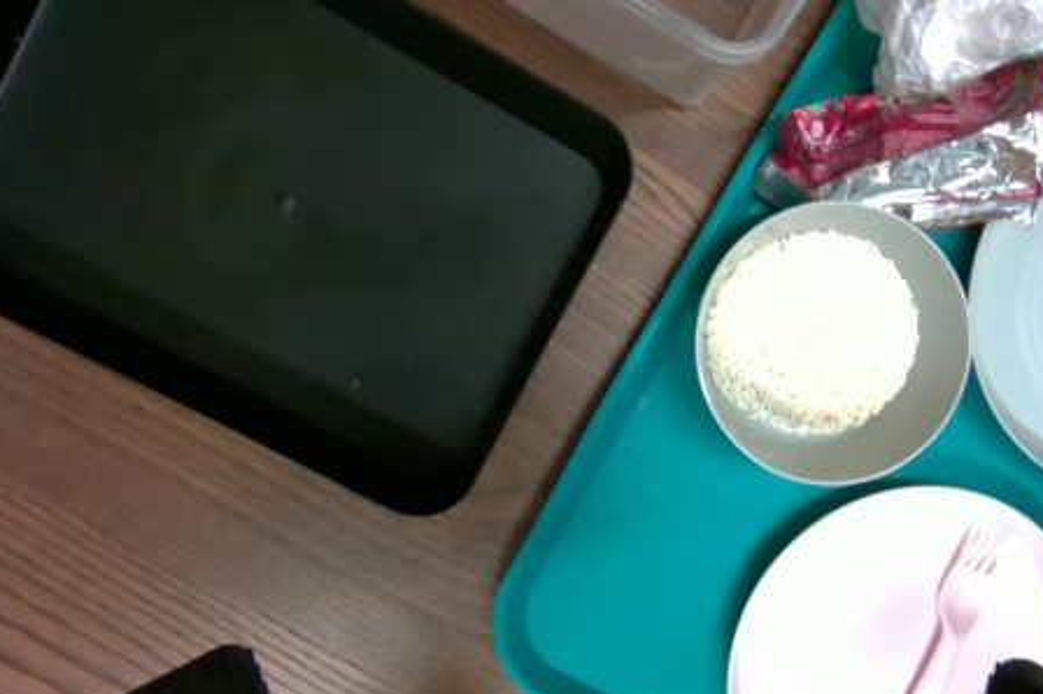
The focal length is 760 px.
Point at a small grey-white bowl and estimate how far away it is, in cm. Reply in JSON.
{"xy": [853, 455], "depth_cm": 35.4}
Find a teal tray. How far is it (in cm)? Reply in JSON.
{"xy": [667, 522], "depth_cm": 37.0}
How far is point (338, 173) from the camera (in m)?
0.340
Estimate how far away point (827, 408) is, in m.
0.361
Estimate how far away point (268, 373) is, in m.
0.348
